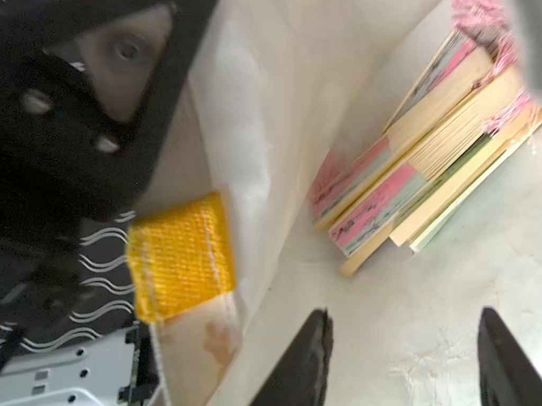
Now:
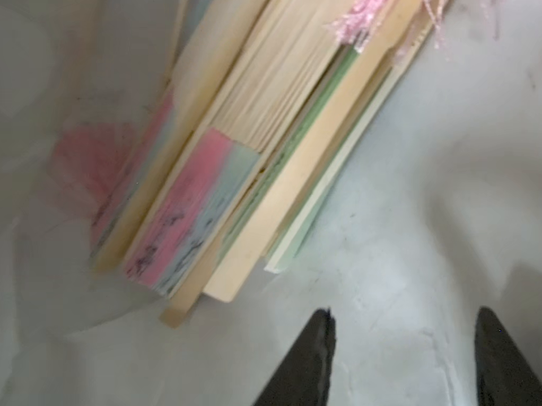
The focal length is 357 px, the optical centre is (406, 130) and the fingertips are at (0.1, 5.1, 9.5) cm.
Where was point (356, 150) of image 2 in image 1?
[476, 190]
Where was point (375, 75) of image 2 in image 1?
[498, 150]
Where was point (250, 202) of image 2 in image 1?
[411, 209]
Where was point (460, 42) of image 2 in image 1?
[540, 145]
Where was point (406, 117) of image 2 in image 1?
[505, 177]
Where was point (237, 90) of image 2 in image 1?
[428, 145]
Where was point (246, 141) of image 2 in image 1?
[422, 172]
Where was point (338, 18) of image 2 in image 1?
[485, 120]
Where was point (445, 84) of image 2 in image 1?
[529, 164]
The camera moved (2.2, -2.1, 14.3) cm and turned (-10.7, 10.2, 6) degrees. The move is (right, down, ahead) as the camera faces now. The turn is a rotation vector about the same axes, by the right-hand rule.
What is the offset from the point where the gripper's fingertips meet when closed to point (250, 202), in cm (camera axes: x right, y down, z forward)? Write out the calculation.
Same point in image 1: (411, 209)
Lens distortion: small
Corrected for the turn = (411, 209) rotated by (10.7, -10.2, -6) degrees = (352, 144)
Disparity in x = 352 - 250 = 102 px
Pixels from centre = 352 - 406 = -54 px
Depth = (focal length · move right - pixels from centre · move ahead) / disparity = (357 · 2.2 - (-54) · 14.3) / 102 = (785.4 - (-772.2)) / 102 = 1557.6 / 102 = 15.3 cm
Right of the camera ≈ -6.7 cm
Down from the camera ≈ 2.9 cm
Offset = (right, down, depth) - fingertips = (-6.7, 2.9, 15.3) - (0.1, 5.1, 9.5) = (-6.8, -2.2, 5.8) cm
Between the fingers? no
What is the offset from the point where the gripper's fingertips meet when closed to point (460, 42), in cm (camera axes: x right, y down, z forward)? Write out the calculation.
Same point in image 1: (540, 145)
Lens distortion: small, but non-square pixels can throw off triangulation
Estimated depth ≈ 12.4 cm
Right of the camera ≈ 1.9 cm
Down from the camera ≈ -2.9 cm
Offset = (right, down, depth) - fingertips = (1.9, -2.9, 12.4) - (0.1, 5.1, 9.5) = (1.8, -8.0, 2.9) cm
Between the fingers? no
